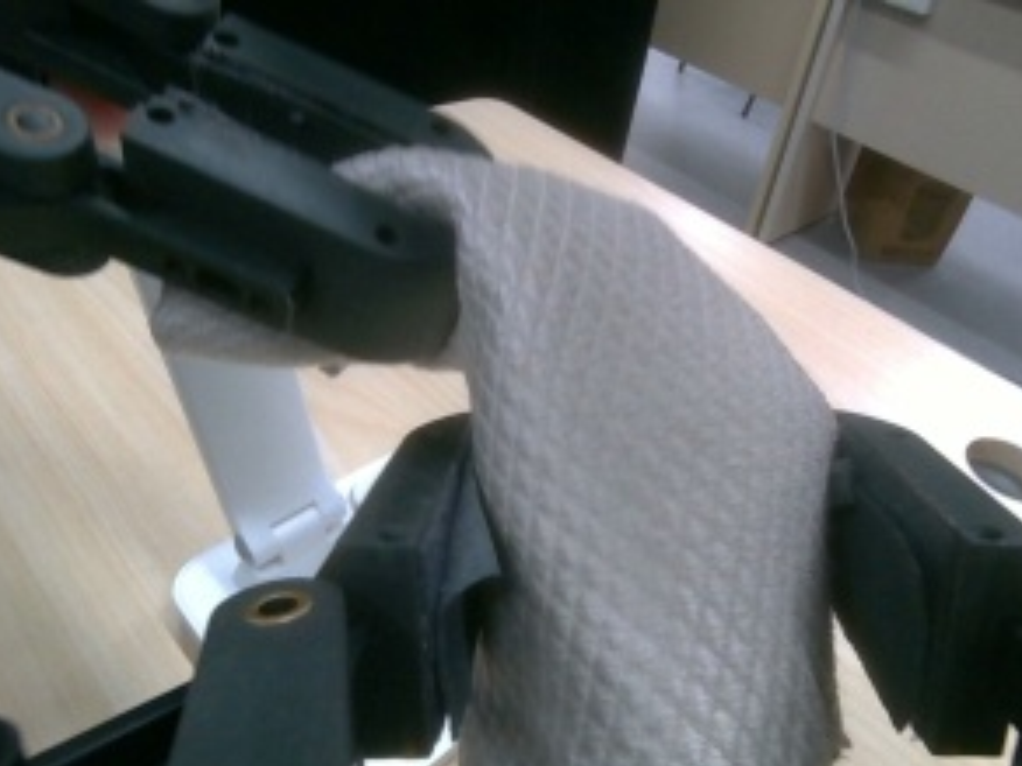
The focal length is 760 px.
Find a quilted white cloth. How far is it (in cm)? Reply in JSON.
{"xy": [652, 725], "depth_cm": 8.2}
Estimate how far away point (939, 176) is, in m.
1.56
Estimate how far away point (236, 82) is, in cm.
9.1
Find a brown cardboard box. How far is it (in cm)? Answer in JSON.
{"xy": [904, 208], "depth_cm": 181.6}
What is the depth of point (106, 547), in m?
0.31
